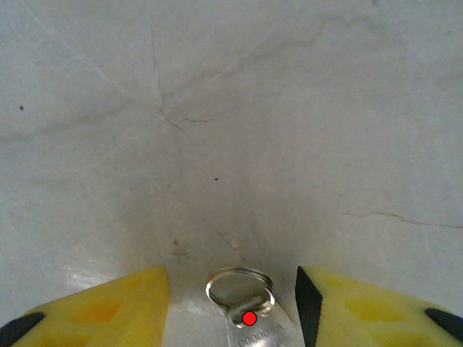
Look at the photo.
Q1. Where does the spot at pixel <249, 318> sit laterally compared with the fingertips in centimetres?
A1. Right 0.6 centimetres

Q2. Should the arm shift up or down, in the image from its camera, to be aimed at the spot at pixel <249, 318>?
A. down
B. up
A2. A.

